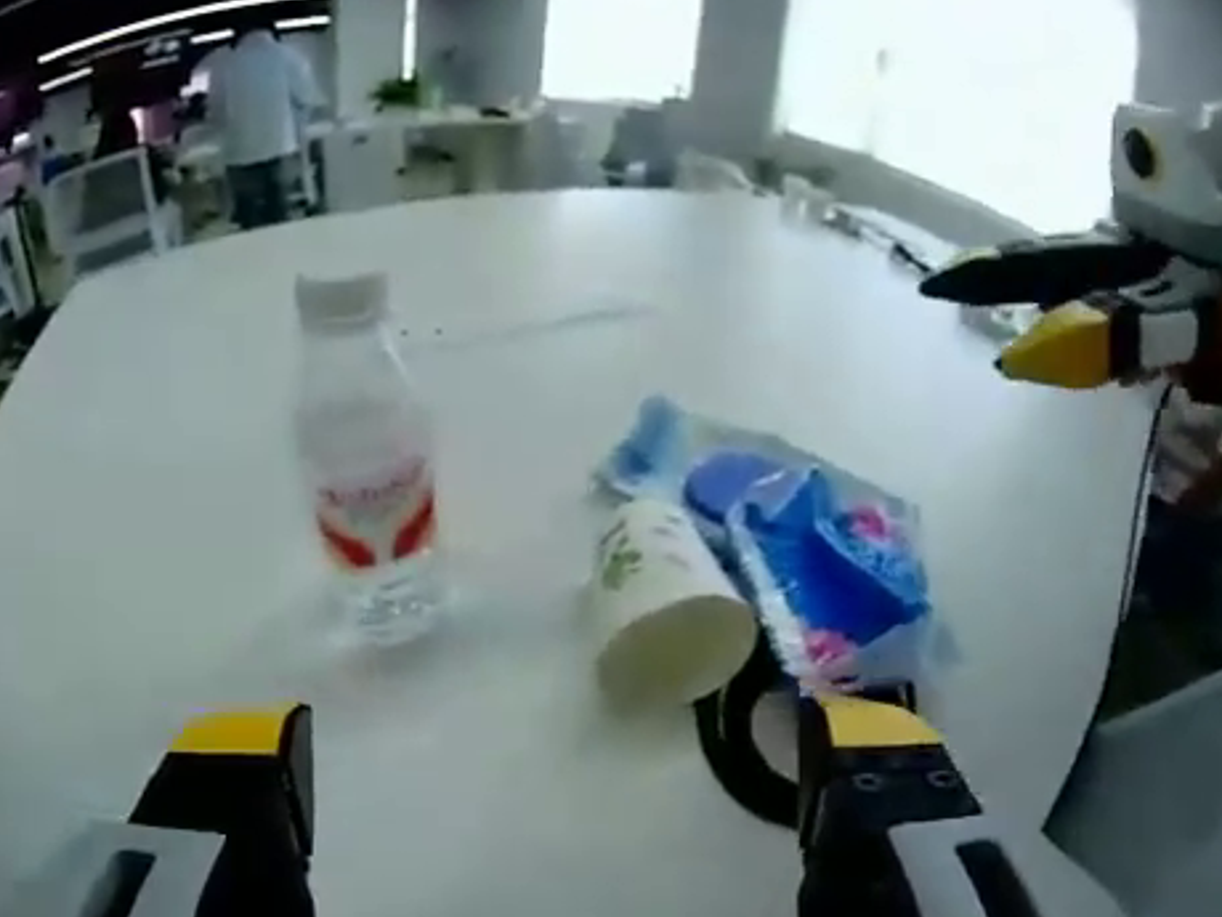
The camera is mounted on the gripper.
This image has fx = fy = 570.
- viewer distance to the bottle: 19.0 cm
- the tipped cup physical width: 6.2 cm
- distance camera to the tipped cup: 20.6 cm
